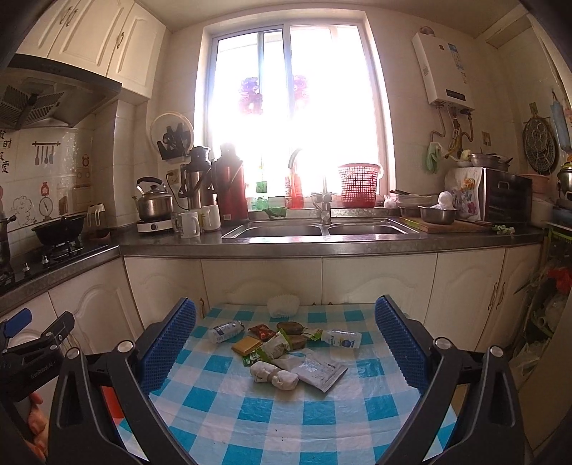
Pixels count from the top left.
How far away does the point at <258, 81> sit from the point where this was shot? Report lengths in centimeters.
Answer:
115.6 centimeters
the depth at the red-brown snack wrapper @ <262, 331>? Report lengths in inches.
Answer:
20.9 inches
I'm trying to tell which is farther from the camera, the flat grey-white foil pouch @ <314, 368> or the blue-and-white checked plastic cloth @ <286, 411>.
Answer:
the flat grey-white foil pouch
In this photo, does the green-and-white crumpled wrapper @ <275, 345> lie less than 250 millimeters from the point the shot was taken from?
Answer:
no
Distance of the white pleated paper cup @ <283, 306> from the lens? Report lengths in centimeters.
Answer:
63.0 centimeters
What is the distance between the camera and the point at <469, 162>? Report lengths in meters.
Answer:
0.780 meters
